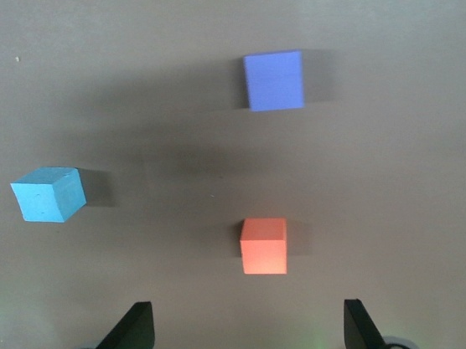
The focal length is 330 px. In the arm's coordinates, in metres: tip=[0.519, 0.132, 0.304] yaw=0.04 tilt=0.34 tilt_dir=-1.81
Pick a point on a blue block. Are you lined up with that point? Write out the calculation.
Blue block: pixel (49, 194)
Where the gripper would land: (281, 134)
Error right in the image ≈ -0.311 m
Error up in the image ≈ -0.069 m
Image right, in the arm's axes = (cos(yaw), sin(yaw)) = (cos(0.04), sin(0.04)) = (0.999, 0.040)
Image up, in the arm's axes = (-sin(yaw), cos(yaw)) = (-0.040, 0.999)
Move = error right × image right + error up × image up = -0.311 × (0.999, 0.040) + (-0.069) × (-0.040, 0.999) = (-0.308, -0.081) m
Target = tip + move = (0.519, 0.132) + (-0.308, -0.081) = (0.211, 0.051) m
Length of the move = √((-0.308)² + (-0.081)²) = 0.318 m
Lined up (within 0.02 m)? 0.318 ≥ 0.02, so no
